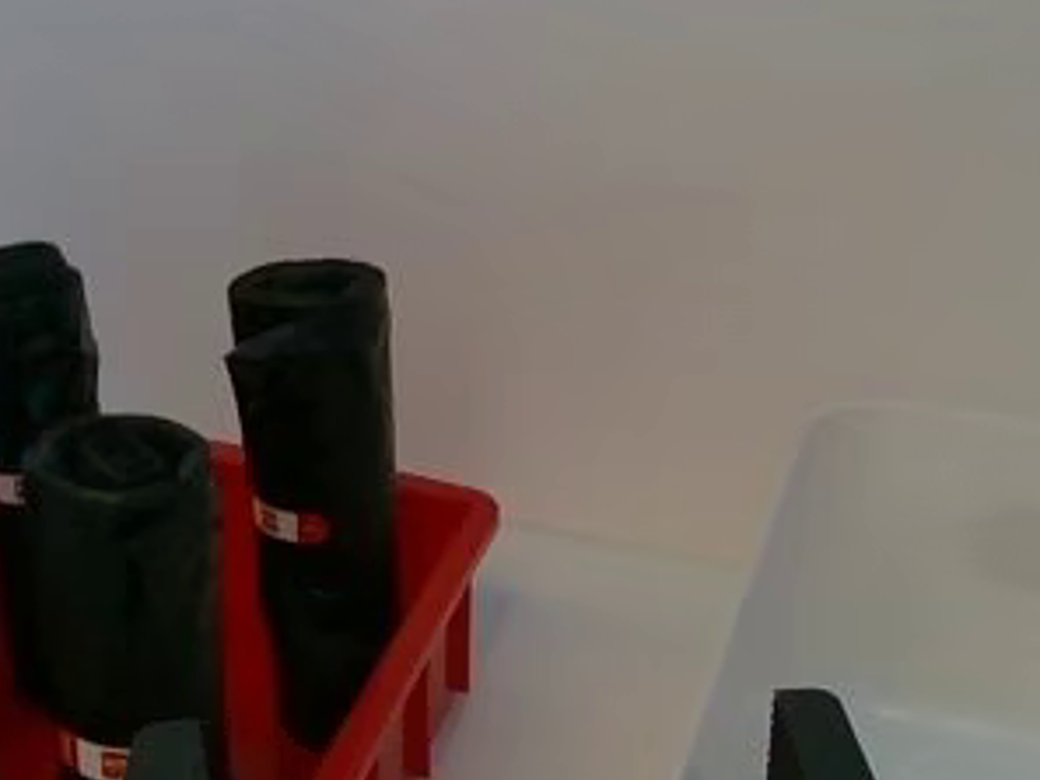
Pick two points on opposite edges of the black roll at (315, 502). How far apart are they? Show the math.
Physical size ≈ 4.2 cm
Edges: (257, 506), (393, 499)
Size in the image = √((393 − 257)² + (506 − 499)²) = 136 px
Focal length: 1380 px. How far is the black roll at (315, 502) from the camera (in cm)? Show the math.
Depth = focal length × physical size / size in the image = 1380 × 4.2 / 136 = 42.6 cm
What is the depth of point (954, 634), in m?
0.456
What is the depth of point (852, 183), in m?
0.492
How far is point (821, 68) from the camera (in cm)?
48.0
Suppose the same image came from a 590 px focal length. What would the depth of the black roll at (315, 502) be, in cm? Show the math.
Depth = focal length × physical size / size in the image = 590 × 4.2 / 136 = 18.2 cm
